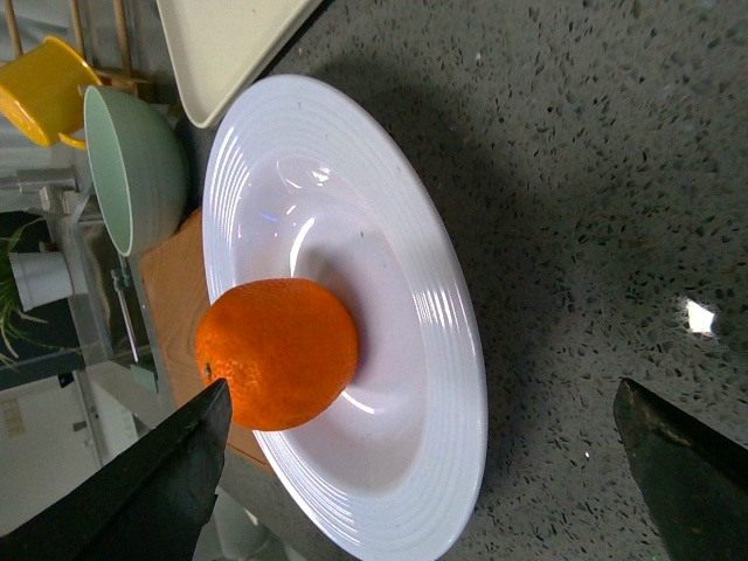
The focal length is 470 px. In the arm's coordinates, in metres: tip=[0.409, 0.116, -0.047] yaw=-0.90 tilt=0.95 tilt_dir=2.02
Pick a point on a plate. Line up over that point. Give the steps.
Plate: at (316, 198)
Spot straight below the gripper: (584, 318)
Gap right in the image ~ -0.129 m
Gap up in the image ~ 0.019 m
Image right, in the arm's axes = (cos(yaw), sin(yaw)) = (cos(-0.90), sin(-0.90)) = (0.622, -0.783)
Image up, in the arm's axes = (-sin(yaw), cos(yaw)) = (0.783, 0.622)
Move = gap right * image right + gap up * image up = -0.129 * (0.622, -0.783) + 0.019 * (0.783, 0.622) = (-0.065, 0.113) m
Target = tip + move = (0.409, 0.116) + (-0.065, 0.113) = (0.344, 0.229) m
Length of the move = sqrt((-0.065)**2 + 0.113**2) = 0.130 m
Lined up before moving (within 0.02 m)? 0.130 >= 0.02, so no
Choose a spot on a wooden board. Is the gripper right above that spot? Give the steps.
Wooden board: at (172, 268)
Spot straight below the gripper: (584, 318)
Gap right in the image ~ -0.391 m
Gap up in the image ~ -0.082 m (measured in the arm's xy plane; from this camera angle, the point appears above the landing spot)
Image right, in the arm's axes = (cos(yaw), sin(yaw)) = (cos(-0.90), sin(-0.90)) = (0.622, -0.783)
Image up, in the arm's axes = (-sin(yaw), cos(yaw)) = (0.783, 0.622)
Move = gap right * image right + gap up * image up = -0.391 * (0.622, -0.783) + (-0.082) * (0.783, 0.622) = (-0.307, 0.255) m
Target = tip + move = (0.409, 0.116) + (-0.307, 0.255) = (0.102, 0.371) m
Length of the move = sqrt((-0.307)**2 + 0.255**2) = 0.399 m
Lined up (within 0.02 m)? 0.399 >= 0.02, so no
